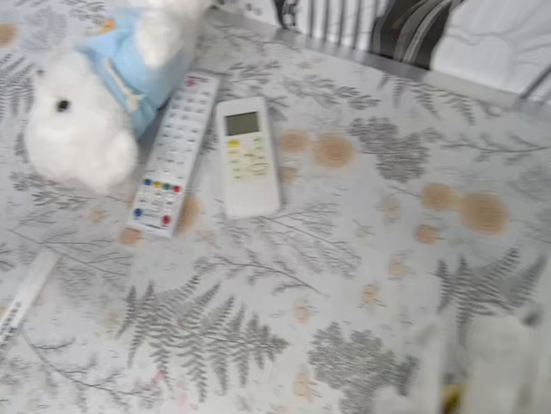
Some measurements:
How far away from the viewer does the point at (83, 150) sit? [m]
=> 0.356 metres.
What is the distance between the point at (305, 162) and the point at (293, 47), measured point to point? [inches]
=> Looks like 5.8 inches.
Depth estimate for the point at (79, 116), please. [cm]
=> I'd say 35.4 centimetres.
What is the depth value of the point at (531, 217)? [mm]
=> 426 millimetres or so.
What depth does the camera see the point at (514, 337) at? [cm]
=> Maybe 16.0 centimetres.
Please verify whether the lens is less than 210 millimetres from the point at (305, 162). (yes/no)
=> No
